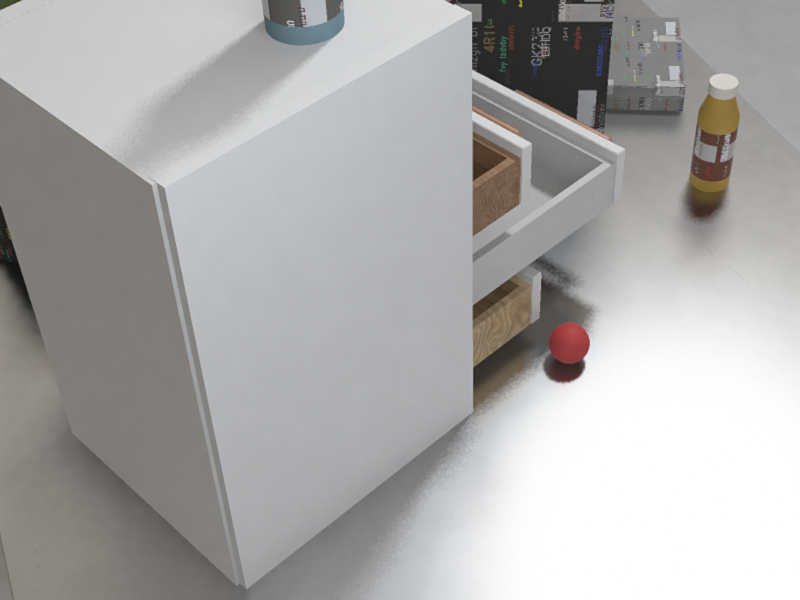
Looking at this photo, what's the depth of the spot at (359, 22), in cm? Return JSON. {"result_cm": 96.4}
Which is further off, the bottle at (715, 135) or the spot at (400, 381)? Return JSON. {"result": "bottle at (715, 135)"}
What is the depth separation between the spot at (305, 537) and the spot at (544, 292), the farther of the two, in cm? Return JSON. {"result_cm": 22.5}
